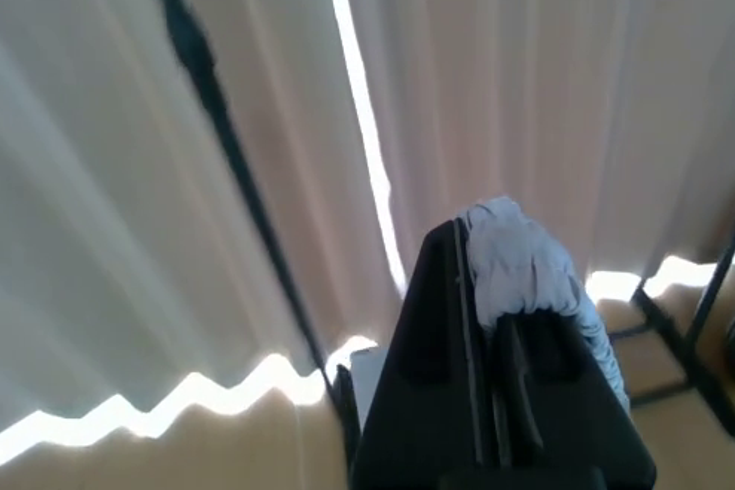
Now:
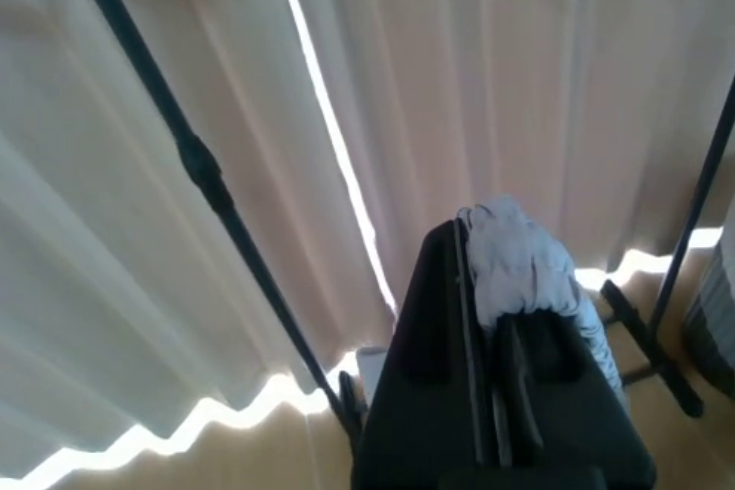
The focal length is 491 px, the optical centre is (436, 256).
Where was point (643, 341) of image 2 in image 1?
[680, 354]
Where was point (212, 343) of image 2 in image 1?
[204, 307]
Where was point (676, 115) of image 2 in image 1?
[734, 96]
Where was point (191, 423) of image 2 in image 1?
[175, 399]
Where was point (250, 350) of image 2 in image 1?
[246, 327]
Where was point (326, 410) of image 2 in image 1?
[320, 400]
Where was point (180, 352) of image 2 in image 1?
[169, 313]
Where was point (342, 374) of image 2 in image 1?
[340, 367]
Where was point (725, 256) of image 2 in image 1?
out of view
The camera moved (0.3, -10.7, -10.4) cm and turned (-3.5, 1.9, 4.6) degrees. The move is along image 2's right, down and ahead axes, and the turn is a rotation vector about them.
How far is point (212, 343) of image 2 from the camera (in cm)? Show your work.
Same point in image 1: (204, 307)
Lens distortion: small
With the camera's turn undone = (204, 307) rotated by (3.5, -1.9, -4.6) degrees = (189, 297)
Disparity in y = 297 - 343 = -46 px
Pixels from centre = 297 - 256 = 41 px
Depth = (focal length * move down - pixels from centre * move ahead) / disparity = (491 * (-10.7) - 41 * (-10.4)) / (-46) = (-5253.7 - (-426.4)) / (-46) = -4827.3 / (-46) = 104.9 cm
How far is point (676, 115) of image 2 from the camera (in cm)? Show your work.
Same point in image 1: (734, 96)
Lens distortion: small
With the camera's turn undone = (734, 96) rotated by (3.5, -1.9, -4.6) degrees = (704, 42)
Disparity in y = 42 - 115 = -73 px
Pixels from centre = 42 - 256 = -214 px
Depth = (focal length * move down - pixels from centre * move ahead) / disparity = (491 * (-10.7) - (-214) * (-10.4)) / (-73) = (-5253.7 - 2225.6) / (-73) = -7479.3 / (-73) = 102.5 cm
